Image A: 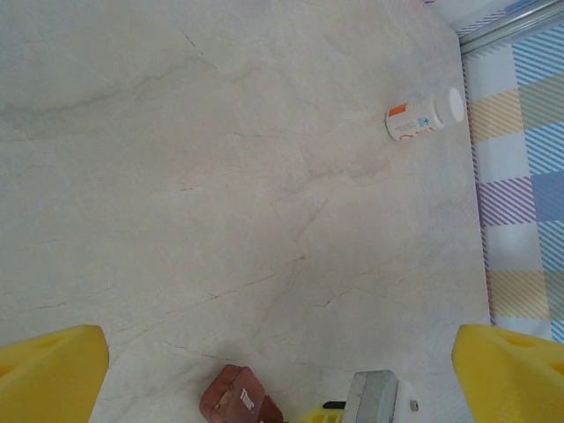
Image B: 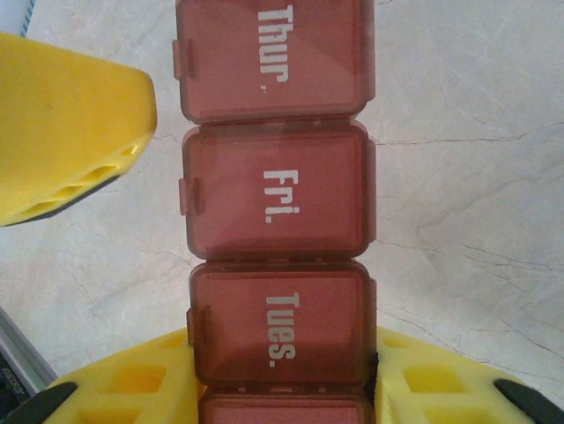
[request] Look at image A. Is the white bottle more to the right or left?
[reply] right
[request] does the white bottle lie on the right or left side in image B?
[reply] left
